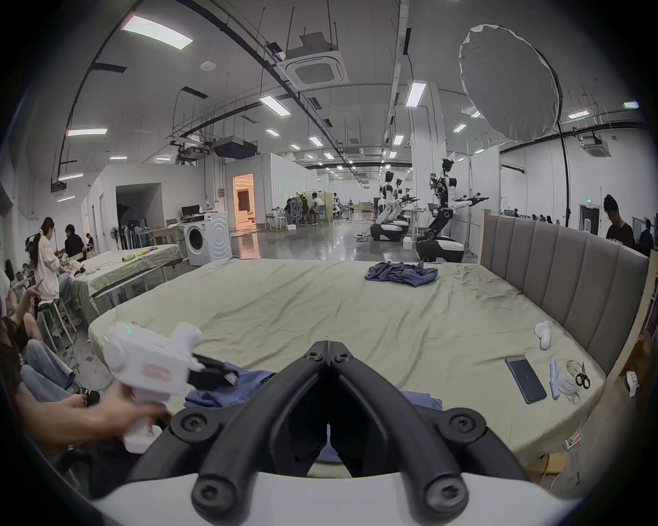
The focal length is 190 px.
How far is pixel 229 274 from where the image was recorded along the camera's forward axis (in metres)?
1.06

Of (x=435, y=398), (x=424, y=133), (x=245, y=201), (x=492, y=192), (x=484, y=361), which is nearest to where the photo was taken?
(x=435, y=398)

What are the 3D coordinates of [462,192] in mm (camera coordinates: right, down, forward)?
(2617, -1396, 3083)

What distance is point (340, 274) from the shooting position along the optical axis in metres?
1.03

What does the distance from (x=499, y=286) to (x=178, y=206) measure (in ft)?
28.41

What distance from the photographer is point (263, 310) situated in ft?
2.20

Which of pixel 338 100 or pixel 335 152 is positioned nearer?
pixel 338 100

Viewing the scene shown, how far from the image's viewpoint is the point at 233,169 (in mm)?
7025

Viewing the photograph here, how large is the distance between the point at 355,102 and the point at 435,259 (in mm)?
7040

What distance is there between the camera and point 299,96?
12.126ft

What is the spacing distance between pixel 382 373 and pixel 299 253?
3176 millimetres

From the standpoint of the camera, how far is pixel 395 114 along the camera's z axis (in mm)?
5693

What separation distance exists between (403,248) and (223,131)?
8358mm

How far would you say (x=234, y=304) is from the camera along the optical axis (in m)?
0.71

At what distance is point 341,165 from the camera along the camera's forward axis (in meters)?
7.54

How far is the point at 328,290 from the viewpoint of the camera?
83.4 centimetres

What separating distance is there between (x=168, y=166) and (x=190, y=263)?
552.3cm

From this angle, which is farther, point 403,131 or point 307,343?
point 403,131

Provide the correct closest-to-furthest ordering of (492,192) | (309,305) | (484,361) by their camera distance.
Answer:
1. (484,361)
2. (309,305)
3. (492,192)

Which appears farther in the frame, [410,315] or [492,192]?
[492,192]

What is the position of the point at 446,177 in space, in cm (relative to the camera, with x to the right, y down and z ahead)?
(157.3, -115.2, 213.8)

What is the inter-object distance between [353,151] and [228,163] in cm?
558.2

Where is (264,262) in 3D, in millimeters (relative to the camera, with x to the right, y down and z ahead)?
(-436, -4, 1273)
